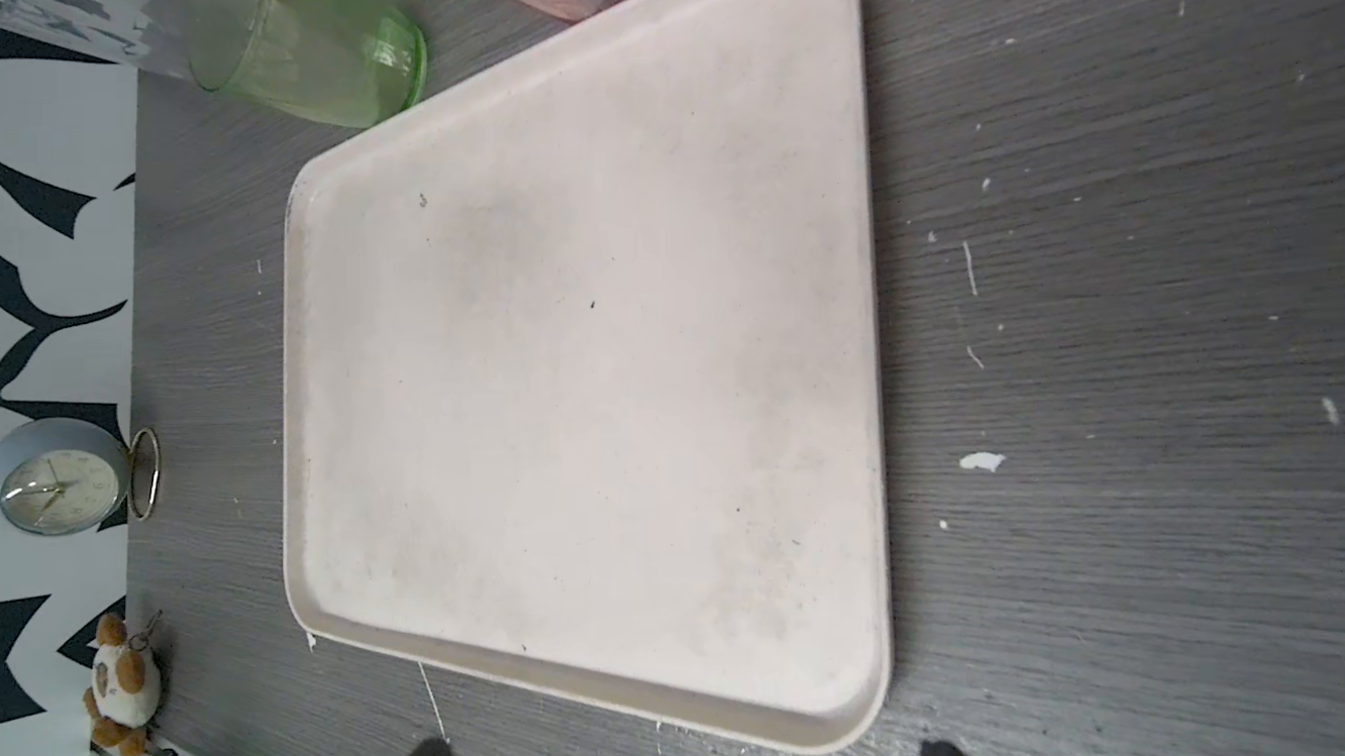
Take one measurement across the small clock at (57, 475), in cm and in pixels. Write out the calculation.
Physical size ≈ 8.7 cm
Edges: (57, 418), (57, 534)
Size in the image = 534 - 418 = 116 px
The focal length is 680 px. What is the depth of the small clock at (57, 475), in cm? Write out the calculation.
Distance = focal length × physical size / size in the image = 680 × 8.7 / 116 = 51.0 cm
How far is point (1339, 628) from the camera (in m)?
0.16
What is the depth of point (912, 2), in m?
0.23
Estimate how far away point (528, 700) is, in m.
0.32
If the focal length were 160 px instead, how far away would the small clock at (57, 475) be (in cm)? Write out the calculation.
Distance = focal length × physical size / size in the image = 160 × 8.7 / 116 = 12.0 cm
